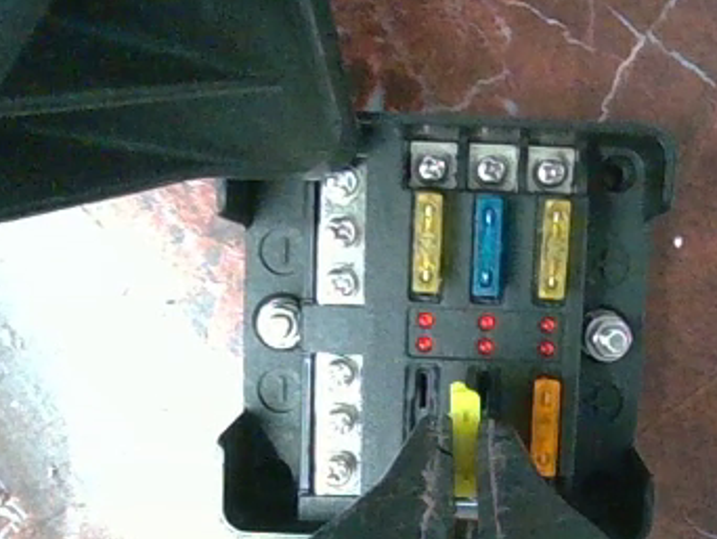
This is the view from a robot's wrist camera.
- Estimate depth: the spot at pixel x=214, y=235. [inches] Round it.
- about 8 in
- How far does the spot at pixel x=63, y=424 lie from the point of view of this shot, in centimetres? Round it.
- about 20 cm
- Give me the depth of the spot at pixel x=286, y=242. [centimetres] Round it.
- about 17 cm
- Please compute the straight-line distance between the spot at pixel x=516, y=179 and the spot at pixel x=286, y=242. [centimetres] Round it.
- about 5 cm
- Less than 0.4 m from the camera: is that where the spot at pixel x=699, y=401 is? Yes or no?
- yes
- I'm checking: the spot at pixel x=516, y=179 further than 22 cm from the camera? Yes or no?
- no
